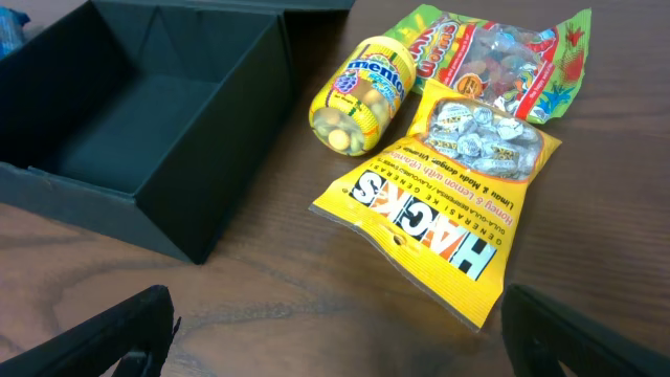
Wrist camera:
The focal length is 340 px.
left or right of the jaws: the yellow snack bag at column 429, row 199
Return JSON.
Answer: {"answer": "right"}
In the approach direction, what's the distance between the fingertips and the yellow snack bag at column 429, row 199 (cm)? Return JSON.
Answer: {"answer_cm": 10.4}
